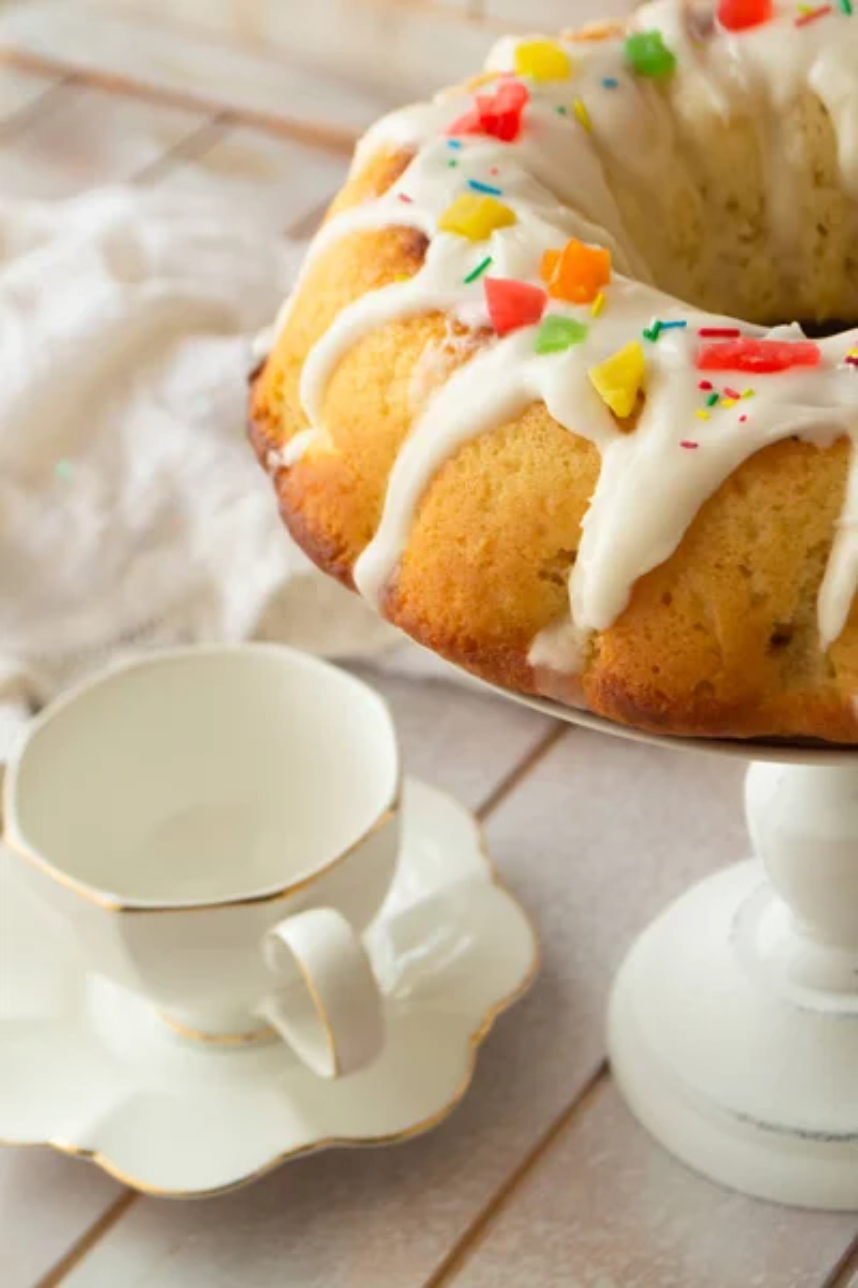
### How wide is the red candied fruit at column 758, row 355 where the fingers would close on it? Tell me briefly.
That'd be about 0.007 m.

### how long is the thing, the red candied fruit at column 758, row 355
Tell me briefly.
0.023 m or so.

### Measure the cup handle at column 324, row 992 to the red candied fruit at column 758, row 355, straight line. Tell me briefly.
I'd say 0.163 m.

### How far is the cup handle from me, looking through this camera? Tell me briefly.
Depth: 0.620 m.

